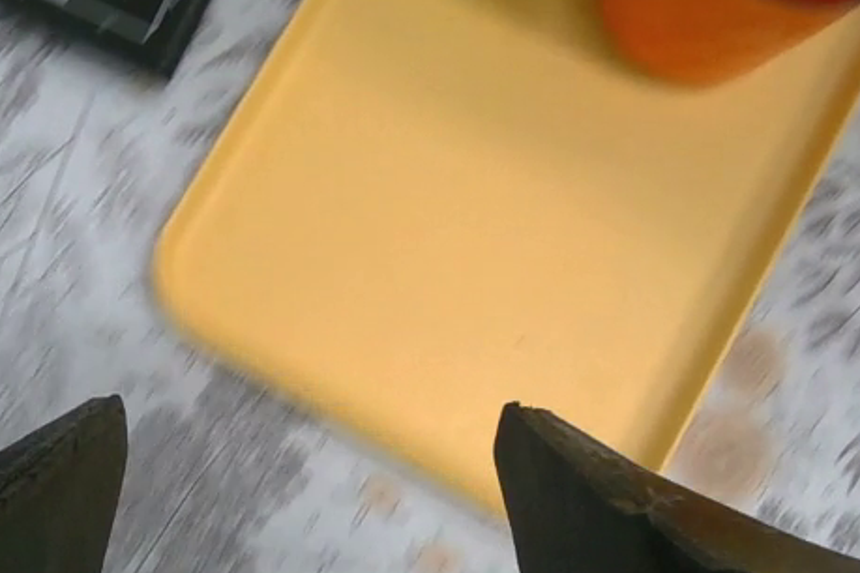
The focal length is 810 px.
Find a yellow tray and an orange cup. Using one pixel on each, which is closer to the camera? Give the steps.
Yellow tray: pixel (474, 231), depth ≈ 33.5 cm
Orange cup: pixel (707, 15), depth ≈ 28.2 cm
Compare the depths: 28.2 < 33.5
Closer: orange cup
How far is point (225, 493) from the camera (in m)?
0.328
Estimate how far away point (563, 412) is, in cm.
33.0
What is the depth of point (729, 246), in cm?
33.7
